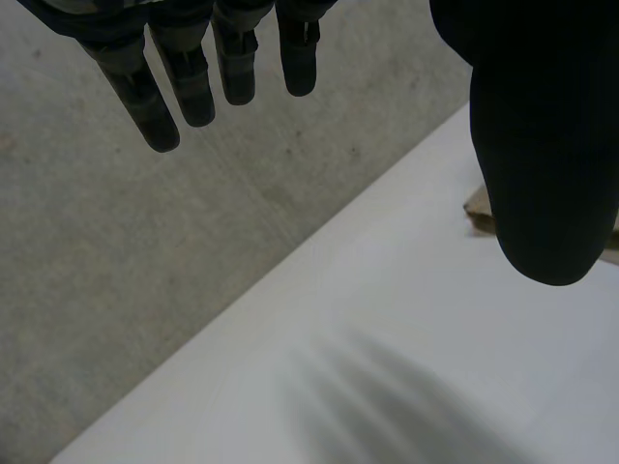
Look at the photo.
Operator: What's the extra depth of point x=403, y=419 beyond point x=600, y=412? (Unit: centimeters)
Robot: 6.4cm
